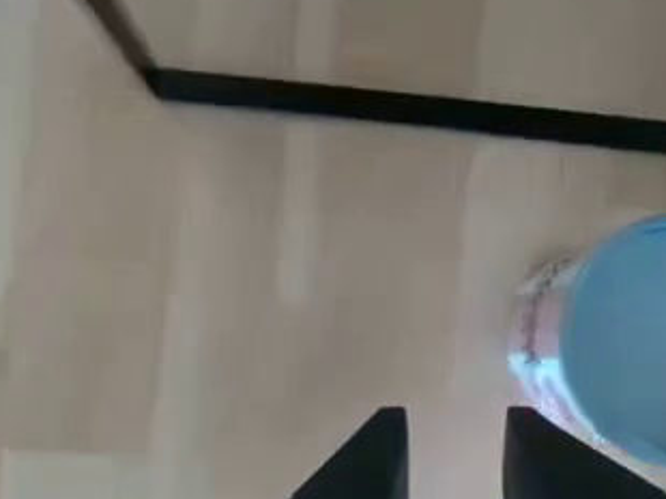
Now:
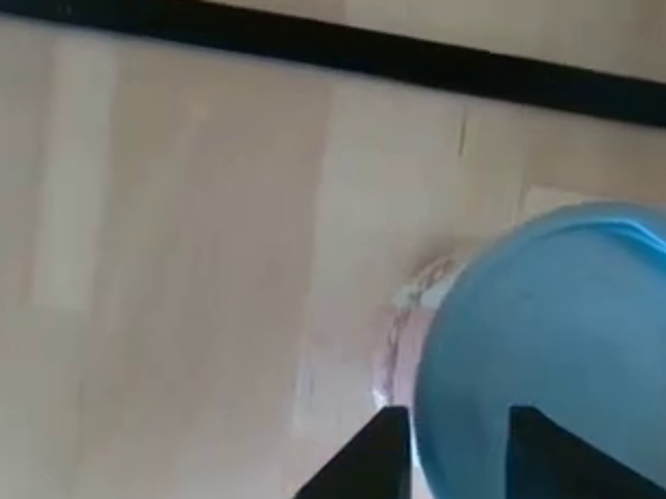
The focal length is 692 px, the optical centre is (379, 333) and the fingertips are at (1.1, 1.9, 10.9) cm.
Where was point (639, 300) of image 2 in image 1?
out of view
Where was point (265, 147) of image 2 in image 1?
[427, 189]
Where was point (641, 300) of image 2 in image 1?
out of view
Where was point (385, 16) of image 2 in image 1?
[508, 92]
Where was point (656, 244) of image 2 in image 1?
out of view
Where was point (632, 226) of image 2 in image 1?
out of view
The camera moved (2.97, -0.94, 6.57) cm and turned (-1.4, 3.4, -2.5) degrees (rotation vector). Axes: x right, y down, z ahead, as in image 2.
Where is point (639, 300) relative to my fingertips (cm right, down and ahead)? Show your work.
In image 1: out of view, so can't triangulate
Estimated depth ≈ 11.4 cm
Right of the camera = (x − centre x) × depth ÷ focal length = (639 − 379) × 11.4 ÷ 692 = 4.3 cm
Down from the camera = (y − centre y) × depth ÷ focal length = (300 − 333) × 11.4 ÷ 692 = -0.5 cm
Offset = (right, down, depth) − fingertips = (4.3, -0.5, 11.4) − (1.1, 1.9, 10.9) = (3.2, -2.4, 0.5) cm
Would closing now pinch that exact spot? no
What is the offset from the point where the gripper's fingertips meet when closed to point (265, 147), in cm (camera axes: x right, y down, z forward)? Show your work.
In image 1: (427, 189)
Lens distortion: small
Corrected for the turn = (427, 189) rotated by (1.4, -3.4, 2.5) degrees = (393, 173)
Shift in x = 393 − 265 = 128 px
Pixels from centre = 393 − 379 = 14 px
Depth = (focal length × move right − pixels from centre × move ahead) ÷ shift = (692 × 2.97 − 14 × 6.57) ÷ 128 = (2055.24 − 91.98) ÷ 128 = 1963.26 ÷ 128 = 15.3 cm
Right of the camera = (x − centre x) × depth ÷ focal length = (265 − 379) × 15.3 ÷ 692 = -2.5 cm
Down from the camera = (y − centre y) × depth ÷ focal length = (147 − 333) × 15.3 ÷ 692 = -4.1 cm
Offset = (right, down, depth) − fingertips = (-2.5, -4.1, 15.3) − (1.1, 1.9, 10.9) = (-3.6, -6.0, 4.4) cm
Would closing now pinch that exact spot? no
